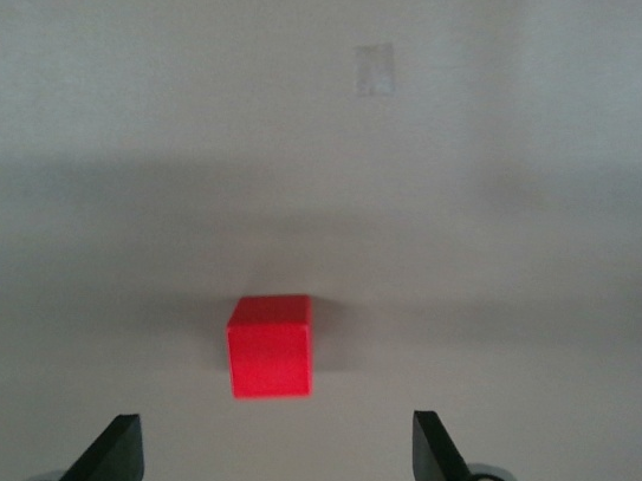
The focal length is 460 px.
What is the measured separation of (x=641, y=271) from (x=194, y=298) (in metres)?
0.300

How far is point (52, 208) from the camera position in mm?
293

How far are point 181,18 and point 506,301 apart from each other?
0.273 m

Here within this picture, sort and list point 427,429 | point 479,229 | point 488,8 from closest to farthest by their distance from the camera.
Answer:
point 427,429, point 488,8, point 479,229

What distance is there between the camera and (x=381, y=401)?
0.330 metres

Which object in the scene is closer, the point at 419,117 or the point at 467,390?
the point at 419,117

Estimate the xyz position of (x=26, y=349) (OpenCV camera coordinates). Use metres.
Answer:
(-0.210, 0.078, 0.317)

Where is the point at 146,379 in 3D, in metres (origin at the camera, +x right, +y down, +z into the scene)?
(-0.126, 0.101, 0.324)

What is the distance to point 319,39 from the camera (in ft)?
0.887

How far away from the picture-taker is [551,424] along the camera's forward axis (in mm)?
335

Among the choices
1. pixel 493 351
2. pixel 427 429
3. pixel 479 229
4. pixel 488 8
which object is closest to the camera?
pixel 427 429

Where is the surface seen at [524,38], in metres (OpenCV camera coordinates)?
(0.119, -0.118, 0.271)

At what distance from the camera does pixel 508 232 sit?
300 millimetres

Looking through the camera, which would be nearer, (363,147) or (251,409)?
(363,147)

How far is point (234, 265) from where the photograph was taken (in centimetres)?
30.4

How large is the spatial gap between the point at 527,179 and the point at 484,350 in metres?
0.120

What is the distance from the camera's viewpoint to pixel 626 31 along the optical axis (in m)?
0.271

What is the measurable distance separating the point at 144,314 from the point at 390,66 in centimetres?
22.8

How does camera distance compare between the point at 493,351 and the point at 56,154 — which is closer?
the point at 56,154

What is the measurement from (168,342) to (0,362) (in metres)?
0.125

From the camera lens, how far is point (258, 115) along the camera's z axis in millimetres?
280

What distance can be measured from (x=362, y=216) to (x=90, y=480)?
21.6cm

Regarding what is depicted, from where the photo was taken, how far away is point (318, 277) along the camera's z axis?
1.005 ft
